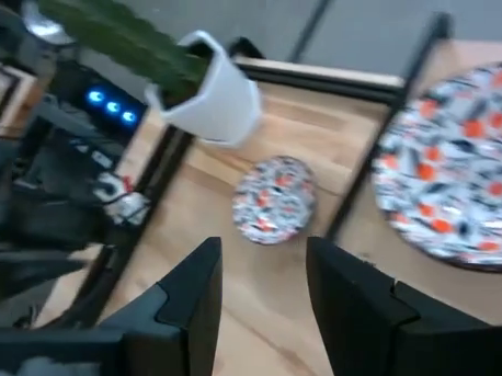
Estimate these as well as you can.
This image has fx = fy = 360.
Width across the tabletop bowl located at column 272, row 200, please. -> 11.2 centimetres
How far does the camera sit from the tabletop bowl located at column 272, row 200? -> 51.5 centimetres
